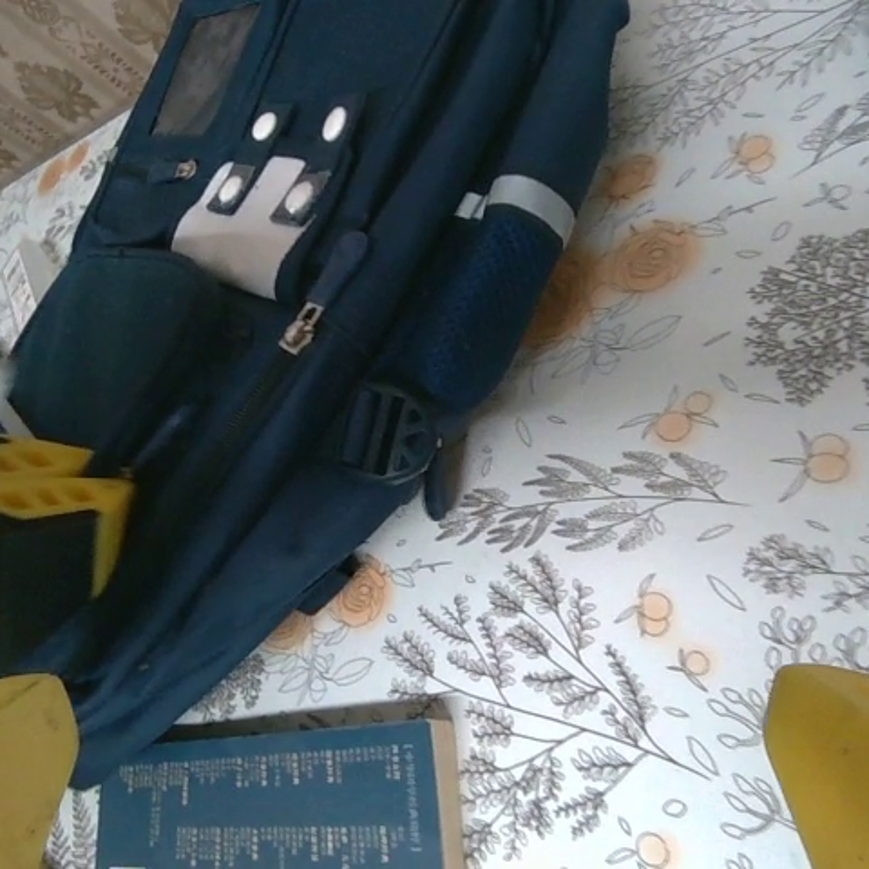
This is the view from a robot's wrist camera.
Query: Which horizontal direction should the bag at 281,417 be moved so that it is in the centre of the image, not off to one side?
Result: right
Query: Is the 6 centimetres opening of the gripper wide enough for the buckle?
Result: yes
